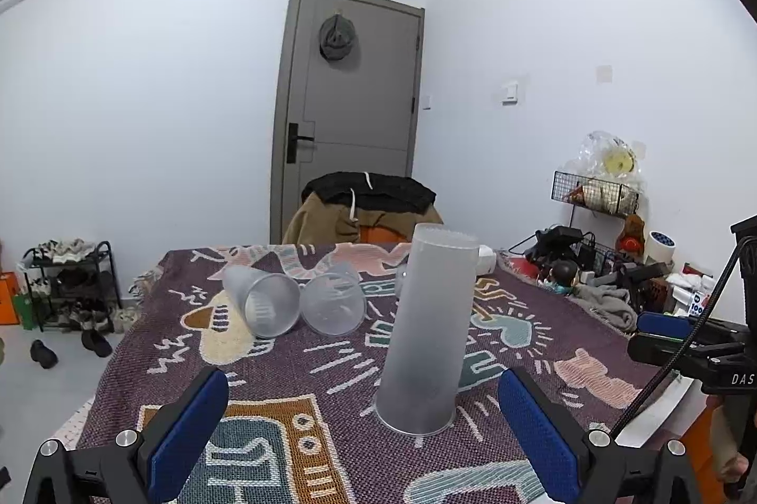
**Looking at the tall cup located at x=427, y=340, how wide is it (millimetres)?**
Best guess: 64 mm.

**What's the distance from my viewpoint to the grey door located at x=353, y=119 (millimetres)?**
Somewhere near 1785 mm.

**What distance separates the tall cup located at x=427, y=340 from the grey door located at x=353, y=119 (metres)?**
Approximately 1.821 m.

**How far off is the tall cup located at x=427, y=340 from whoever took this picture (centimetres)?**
Roughly 25.0 cm from the viewpoint.

